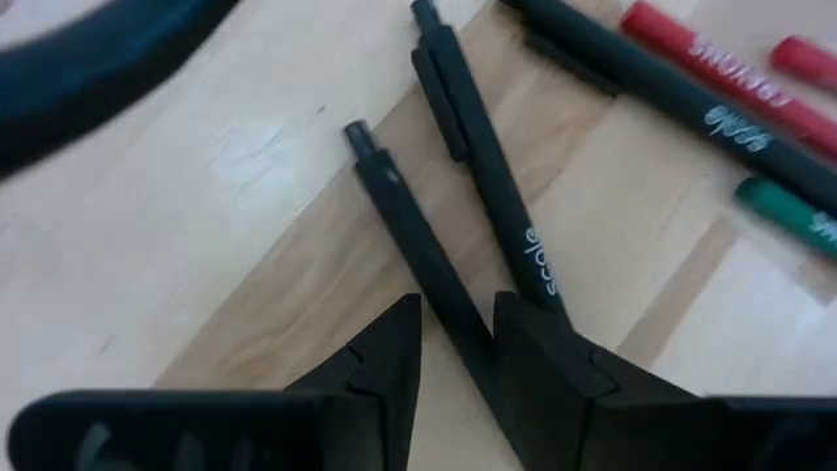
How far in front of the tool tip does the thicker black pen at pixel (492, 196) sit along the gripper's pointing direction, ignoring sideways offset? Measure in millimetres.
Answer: About 8mm.
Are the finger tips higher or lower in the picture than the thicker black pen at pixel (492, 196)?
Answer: Lower.
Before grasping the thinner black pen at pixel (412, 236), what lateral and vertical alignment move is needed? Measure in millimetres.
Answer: 12mm left / 20mm up.
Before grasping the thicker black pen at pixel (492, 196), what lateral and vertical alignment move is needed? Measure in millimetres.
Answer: 8mm right / 29mm up.
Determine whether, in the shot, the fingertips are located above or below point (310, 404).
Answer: Above.
